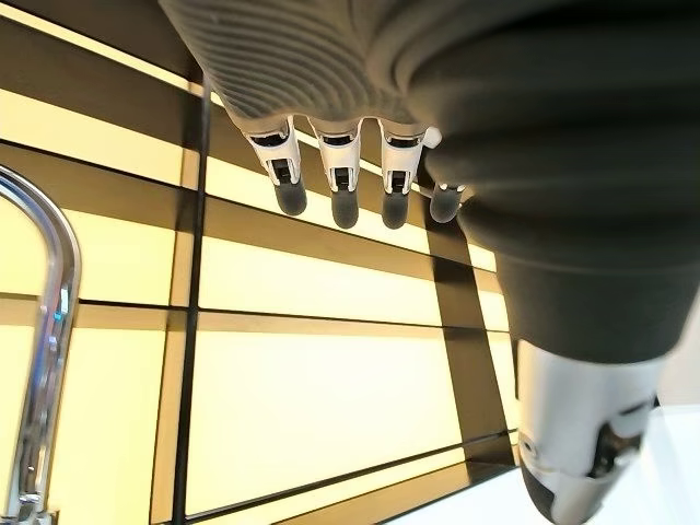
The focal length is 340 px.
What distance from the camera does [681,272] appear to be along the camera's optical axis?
5.2cm

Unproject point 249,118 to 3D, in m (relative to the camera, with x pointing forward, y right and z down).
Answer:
(0.084, -0.027, -0.040)

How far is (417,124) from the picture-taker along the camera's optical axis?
0.320 feet

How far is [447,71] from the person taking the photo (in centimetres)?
5.4

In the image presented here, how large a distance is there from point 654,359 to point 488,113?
49mm

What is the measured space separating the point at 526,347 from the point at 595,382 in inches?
0.55

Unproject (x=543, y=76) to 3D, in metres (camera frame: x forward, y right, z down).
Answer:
(0.044, 0.024, -0.027)

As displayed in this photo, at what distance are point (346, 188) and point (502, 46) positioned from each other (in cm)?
11.6

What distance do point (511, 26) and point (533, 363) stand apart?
6.1 centimetres

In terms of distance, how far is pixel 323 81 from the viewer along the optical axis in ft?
0.243

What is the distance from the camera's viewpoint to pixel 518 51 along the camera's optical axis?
0.045 meters

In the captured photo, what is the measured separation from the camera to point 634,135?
0.143 ft

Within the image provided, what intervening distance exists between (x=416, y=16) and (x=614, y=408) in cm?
7.4

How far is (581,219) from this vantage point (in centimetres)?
5.0

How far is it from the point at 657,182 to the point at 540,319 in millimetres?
29

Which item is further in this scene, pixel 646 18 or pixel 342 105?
pixel 342 105

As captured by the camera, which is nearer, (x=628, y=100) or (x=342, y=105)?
(x=628, y=100)

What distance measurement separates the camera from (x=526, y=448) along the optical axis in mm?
97

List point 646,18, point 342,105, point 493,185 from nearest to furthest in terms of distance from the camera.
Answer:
1. point 646,18
2. point 493,185
3. point 342,105

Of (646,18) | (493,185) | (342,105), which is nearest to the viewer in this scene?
(646,18)

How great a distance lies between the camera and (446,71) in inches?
2.11

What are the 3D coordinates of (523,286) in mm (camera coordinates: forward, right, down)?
(64, 31, 1)

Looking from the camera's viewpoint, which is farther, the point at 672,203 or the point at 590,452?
the point at 590,452
